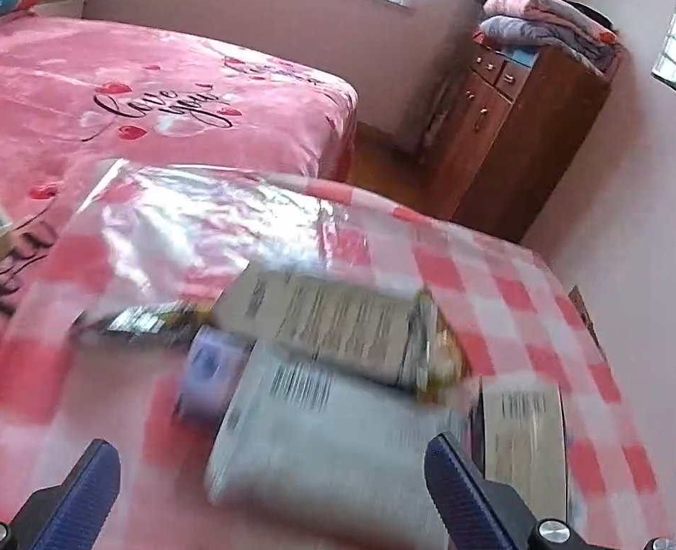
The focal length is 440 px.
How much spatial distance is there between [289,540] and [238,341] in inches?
4.81

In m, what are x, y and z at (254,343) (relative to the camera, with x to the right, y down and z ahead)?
(-0.050, 0.042, 0.259)

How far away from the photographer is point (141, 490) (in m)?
0.190

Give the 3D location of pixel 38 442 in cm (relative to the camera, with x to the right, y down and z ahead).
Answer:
(-15.4, 8.5, 17.6)

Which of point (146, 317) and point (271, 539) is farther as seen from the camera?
point (146, 317)

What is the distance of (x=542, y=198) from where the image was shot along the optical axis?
153.8cm

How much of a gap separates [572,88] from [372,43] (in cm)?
134.0

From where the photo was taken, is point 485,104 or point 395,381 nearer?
point 395,381

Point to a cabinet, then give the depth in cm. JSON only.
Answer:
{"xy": [521, 136], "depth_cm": 141.5}

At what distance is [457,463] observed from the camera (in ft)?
0.315

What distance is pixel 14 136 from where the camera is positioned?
1.878 ft

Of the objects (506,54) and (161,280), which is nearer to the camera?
(161,280)

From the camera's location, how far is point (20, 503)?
0.475 feet

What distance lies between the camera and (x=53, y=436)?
0.605ft

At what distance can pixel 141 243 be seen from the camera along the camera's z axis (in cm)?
33.0

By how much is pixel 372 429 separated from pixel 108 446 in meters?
0.148

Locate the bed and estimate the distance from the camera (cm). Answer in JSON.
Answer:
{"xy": [27, 94], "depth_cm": 69.4}

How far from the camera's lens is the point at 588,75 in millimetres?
1235

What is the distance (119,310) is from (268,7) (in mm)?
2498
